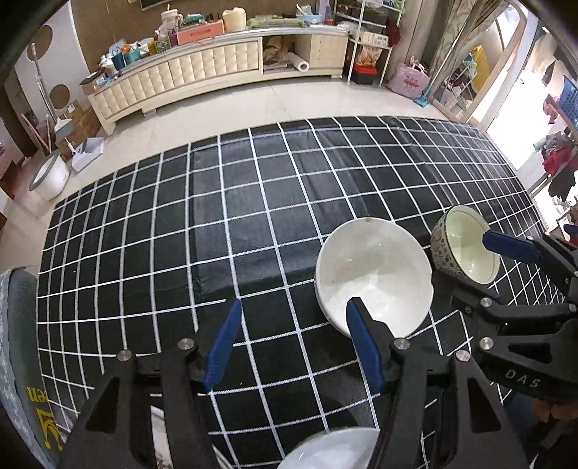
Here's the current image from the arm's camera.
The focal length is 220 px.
**Question:** Calculate the distance from the black checked tablecloth @ (253, 217) to point (388, 217). Report lengths in centimetres.
**Answer:** 16.9 cm.

**Question:** the depth at the smaller patterned bowl @ (466, 249) in centimetres?
**Answer:** 23.8 cm.

**Question:** the black checked tablecloth @ (253, 217) or point (472, 284) nearer to camera
**Answer:** Point (472, 284).

**Question:** The large white bowl @ (374, 278) is how far from the camera in centimetres?
**Answer:** 22.6 cm.

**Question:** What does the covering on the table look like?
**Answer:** It is black with a grid of white lines.

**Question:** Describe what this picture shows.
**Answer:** A wide-angle view of a cluttered room shows black gripper parts with blue tips around a covered table that holds several bowls, with a long cream cabinet against the far wall.

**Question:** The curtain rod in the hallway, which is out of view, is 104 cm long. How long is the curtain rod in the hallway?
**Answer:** 104 cm

